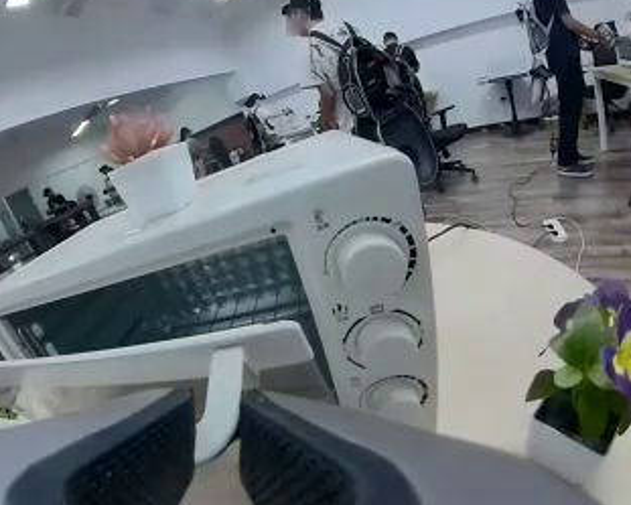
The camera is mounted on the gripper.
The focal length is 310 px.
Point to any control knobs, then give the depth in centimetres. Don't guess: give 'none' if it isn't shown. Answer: (376, 264), 17 cm
